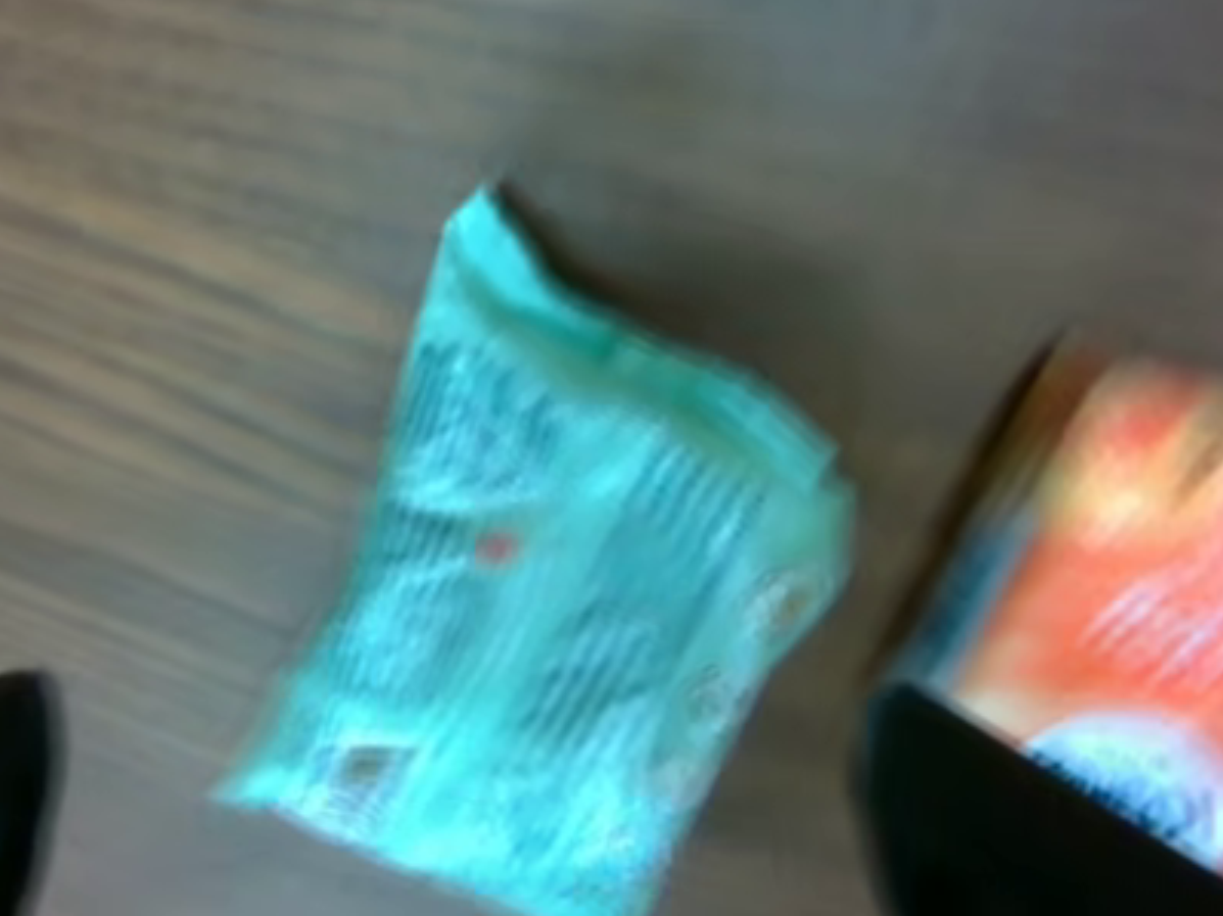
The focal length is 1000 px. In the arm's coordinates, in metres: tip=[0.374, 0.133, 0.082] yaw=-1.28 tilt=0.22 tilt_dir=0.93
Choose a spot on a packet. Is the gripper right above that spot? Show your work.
Packet: at (1193, 586)
Going straight down, the gripper lands at: (534, 438)
Gap right in the image ≈ 0.098 m
Gap up in the image ≈ -0.008 m
Image right, in the arm's axes = (cos(yaw), sin(yaw)) = (cos(-1.28), sin(-1.28)) = (0.287, -0.958)
Image up, in the arm's axes = (-sin(yaw), cos(yaw)) = (0.958, 0.287)
Move = gap right × image right + gap up × image up = 0.098 × (0.287, -0.958) + (-0.008) × (0.958, 0.287) = (0.020, -0.096) m
Goal = tip + move = (0.374, 0.133) + (0.020, -0.096) = (0.394, 0.037) m
Distance to move = √(0.020² + (-0.096)²) = 0.098 m
Lined up (within 0.02 m)? 0.098 ≥ 0.02, so no
